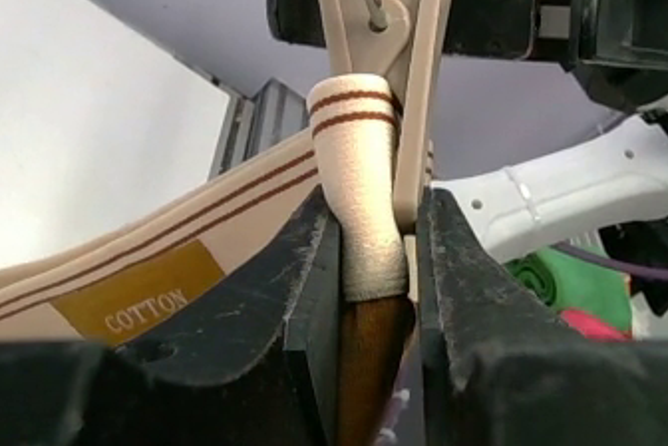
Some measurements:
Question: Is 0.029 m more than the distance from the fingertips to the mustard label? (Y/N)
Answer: N

